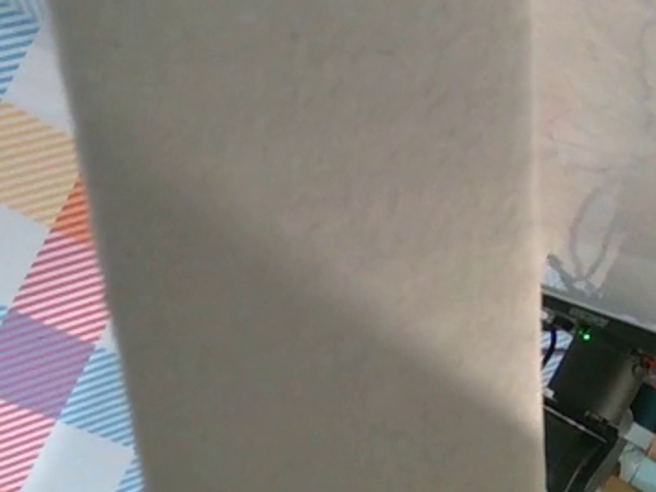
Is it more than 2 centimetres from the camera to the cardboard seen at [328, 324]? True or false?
true
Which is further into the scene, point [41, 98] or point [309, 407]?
point [41, 98]
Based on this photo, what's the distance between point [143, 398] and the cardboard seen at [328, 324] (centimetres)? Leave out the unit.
1.5
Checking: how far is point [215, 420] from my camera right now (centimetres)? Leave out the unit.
5.4
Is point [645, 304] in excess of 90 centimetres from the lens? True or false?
false
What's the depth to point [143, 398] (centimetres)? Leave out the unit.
5.4
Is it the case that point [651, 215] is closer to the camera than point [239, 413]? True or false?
false
